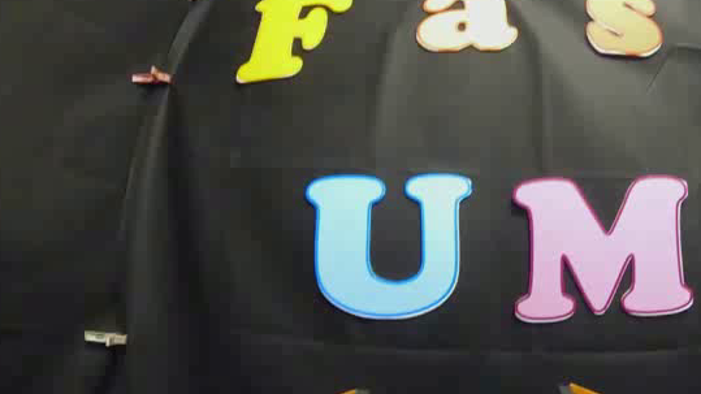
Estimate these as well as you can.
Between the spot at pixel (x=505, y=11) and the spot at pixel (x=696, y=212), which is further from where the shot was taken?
the spot at pixel (x=505, y=11)
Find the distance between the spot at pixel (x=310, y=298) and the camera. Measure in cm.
86.4 centimeters
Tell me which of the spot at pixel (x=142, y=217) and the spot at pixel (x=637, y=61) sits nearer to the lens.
the spot at pixel (x=637, y=61)
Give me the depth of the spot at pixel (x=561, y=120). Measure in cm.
80.7 centimeters
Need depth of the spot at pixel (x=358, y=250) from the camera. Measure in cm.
86.1 centimeters
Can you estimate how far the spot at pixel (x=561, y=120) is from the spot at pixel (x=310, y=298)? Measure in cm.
68.1 centimeters
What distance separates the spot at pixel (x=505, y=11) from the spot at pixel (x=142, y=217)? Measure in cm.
107.8 centimeters
